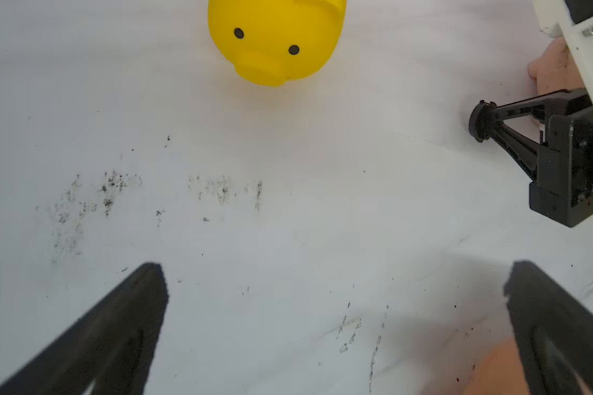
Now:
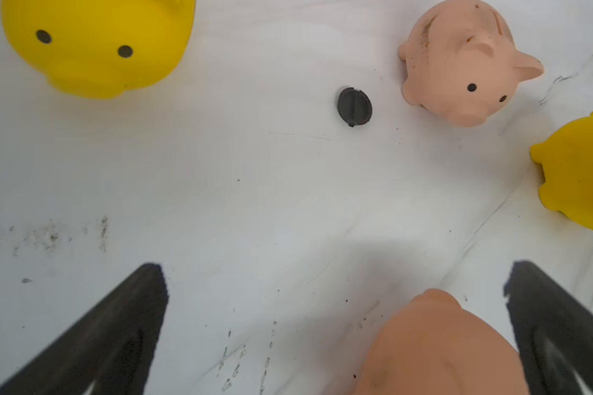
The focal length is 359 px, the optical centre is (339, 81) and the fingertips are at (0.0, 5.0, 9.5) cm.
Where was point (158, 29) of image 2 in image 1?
[321, 33]
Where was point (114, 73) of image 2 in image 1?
[282, 66]
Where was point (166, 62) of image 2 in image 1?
[319, 60]
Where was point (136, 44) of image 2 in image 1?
[303, 45]
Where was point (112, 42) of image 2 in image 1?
[286, 42]
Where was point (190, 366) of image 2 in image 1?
[314, 323]
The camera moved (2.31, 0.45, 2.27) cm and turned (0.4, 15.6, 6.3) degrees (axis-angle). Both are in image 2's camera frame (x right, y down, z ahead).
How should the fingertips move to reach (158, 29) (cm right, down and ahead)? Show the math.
Match in image 1: (321, 33)
Lens distortion: small
With the camera's turn undone = (321, 33) rotated by (-0.4, -15.6, -6.3) degrees = (214, 41)
Shift in x = 214 - 158 = 56 px
Pixels from centre = 214 - 339 = -125 px
Depth = (focal length · move right - pixels from centre · move ahead) / shift = (359 · 2.31 - (-125) · 2.27) / 56 = (829.29 - (-283.75)) / 56 = 1113.04 / 56 = 19.9 cm
Right of the camera ≈ -10.1 cm
Down from the camera ≈ -2.7 cm
Offset = (right, down, depth) - fingertips = (-10.1, -2.7, 19.9) - (0.0, 5.0, 9.5) = (-10.1, -7.7, 10.4) cm
If I closed now, would that point be between the fingertips? no
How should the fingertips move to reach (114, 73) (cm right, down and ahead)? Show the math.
Match in image 1: (282, 66)
Lens distortion: small
With the camera's turn undone = (282, 66) rotated by (-0.4, -15.6, -6.3) degrees = (173, 80)
Shift in x = 173 - 114 = 59 px
Pixels from centre = 173 - 339 = -166 px
Depth = (focal length · move right - pixels from centre · move ahead) / shift = (359 · 2.31 - (-166) · 2.27) / 59 = (829.29 - (-376.82)) / 59 = 1206.11 / 59 = 20.4 cm
Right of the camera = (x - centre x) · depth / focal length = (114 - 339) · 20.4 / 359 = -12.8 cm
Down from the camera = (y - centre y) · depth / focal length = (73 - 81) · 20.4 / 359 = -0.5 cm
Offset = (right, down, depth) - fingertips = (-12.8, -0.5, 20.4) - (0.0, 5.0, 9.5) = (-12.8, -5.5, 10.9) cm
If I closed now, would that point be between the fingertips? no
